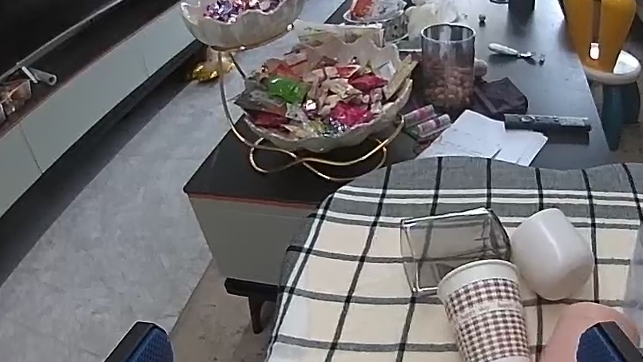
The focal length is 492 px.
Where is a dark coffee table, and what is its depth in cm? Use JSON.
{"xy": [539, 69], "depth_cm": 102.7}
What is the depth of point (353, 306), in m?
0.452
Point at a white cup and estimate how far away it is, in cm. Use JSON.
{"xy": [551, 252], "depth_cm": 41.6}
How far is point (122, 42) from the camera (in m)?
1.601
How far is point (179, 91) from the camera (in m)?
2.052
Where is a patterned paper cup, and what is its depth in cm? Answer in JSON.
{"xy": [487, 324], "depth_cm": 36.0}
